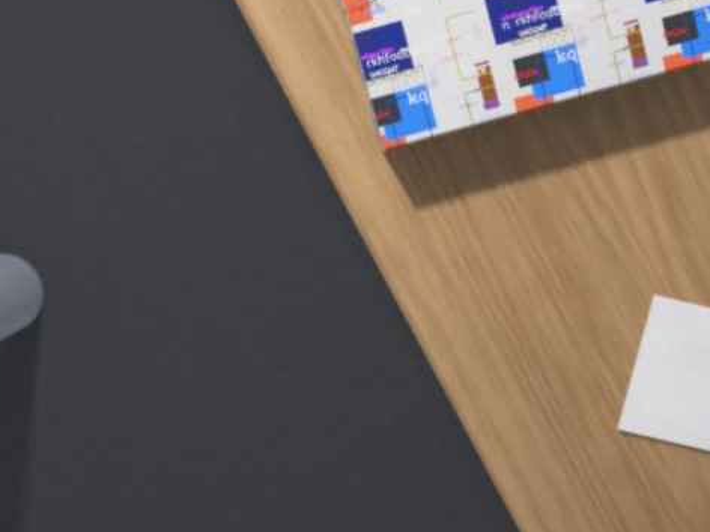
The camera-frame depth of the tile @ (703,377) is 354 millimeters.
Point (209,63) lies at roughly 1027 millimeters from the camera.
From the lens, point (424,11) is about 314 millimeters away.
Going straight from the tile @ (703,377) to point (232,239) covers 751 millimeters.
